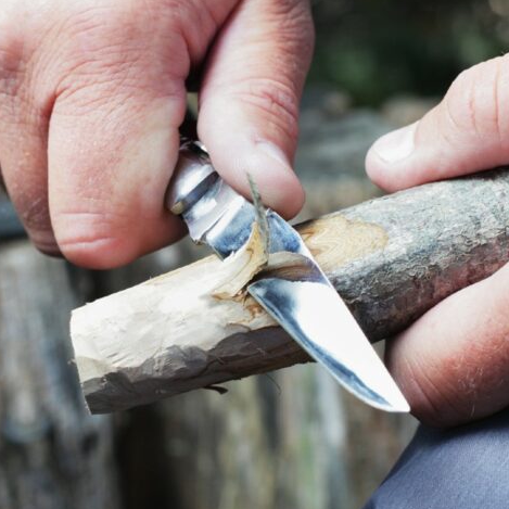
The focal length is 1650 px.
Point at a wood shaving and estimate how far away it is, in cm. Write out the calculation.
Pixel: (258, 257)
Endpoints: (236, 300), (268, 212)
Apparent size = √((268 - 236)² + (300 - 212)²) = 94 px
Physical size ≈ 2.1 cm
Depth = focal length × physical size / apparent size = 1650 × 2.1 / 94 = 36.9 cm
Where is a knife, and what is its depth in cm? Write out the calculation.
Pixel: (284, 290)
Endpoints: (178, 158), (401, 410)
Apparent size = √((401 - 178)² + (410 - 158)²) = 337 px
Physical size ≈ 7.5 cm
Depth = focal length × physical size / apparent size = 1650 × 7.5 / 337 = 36.7 cm
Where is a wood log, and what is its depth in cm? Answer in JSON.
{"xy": [356, 262], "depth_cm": 37.7}
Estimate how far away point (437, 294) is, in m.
0.38
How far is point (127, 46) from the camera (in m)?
0.41
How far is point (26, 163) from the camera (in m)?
0.44
